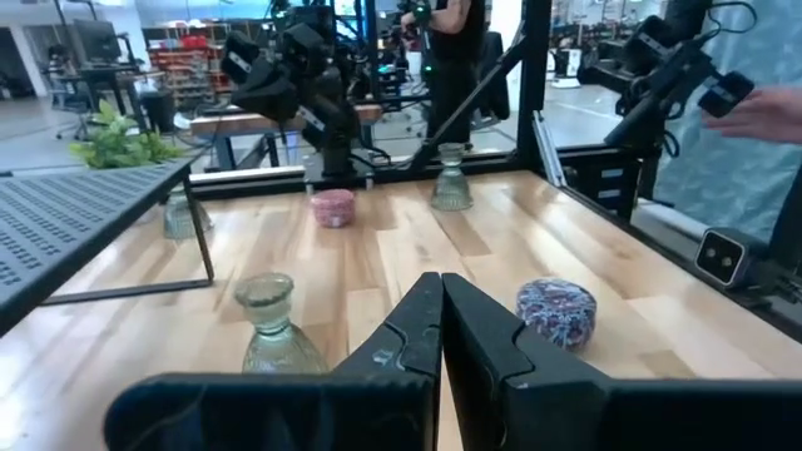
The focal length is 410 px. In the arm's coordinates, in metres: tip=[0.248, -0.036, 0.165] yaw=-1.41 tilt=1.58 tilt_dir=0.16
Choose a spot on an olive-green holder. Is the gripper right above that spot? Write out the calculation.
Olive-green holder: pixel (271, 328)
Going straight down, the gripper lands: below the image
Gap right in the image ≈ -0.107 m
Gap up in the image ≈ 0.142 m
Image right, in the arm's axes = (cos(yaw), sin(yaw)) = (cos(-1.41), sin(-1.41)) = (0.160, -0.987)
Image up, in the arm's axes = (-sin(yaw), cos(yaw)) = (0.987, 0.160)
Move = gap right × image right + gap up × image up = -0.107 × (0.160, -0.987) + 0.142 × (0.987, 0.160) = (0.123, 0.128) m
Target = tip + move = (0.248, -0.036) + (0.123, 0.128) = (0.371, 0.092) m
Length of the move = √(0.123² + 0.128²) = 0.178 m
Lined up (within 0.02 m)? 0.178 ≥ 0.02, so no
